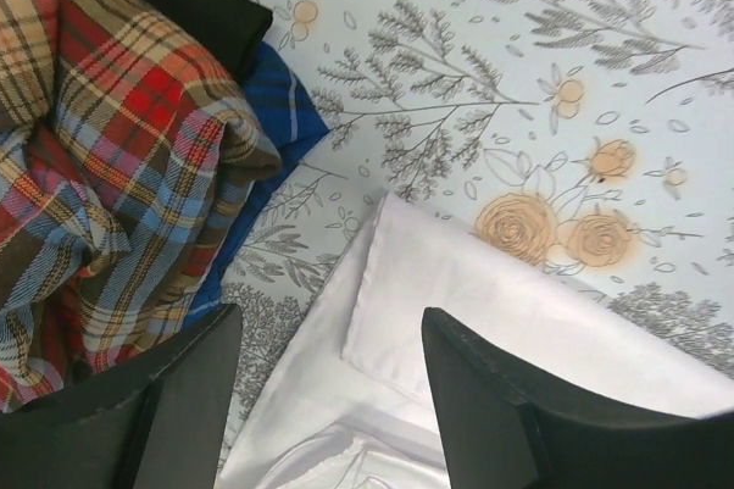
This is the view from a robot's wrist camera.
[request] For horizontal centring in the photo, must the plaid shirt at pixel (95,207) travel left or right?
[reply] right
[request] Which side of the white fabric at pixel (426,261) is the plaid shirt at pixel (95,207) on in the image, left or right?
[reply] left
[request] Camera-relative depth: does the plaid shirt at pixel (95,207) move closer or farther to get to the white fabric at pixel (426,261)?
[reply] farther
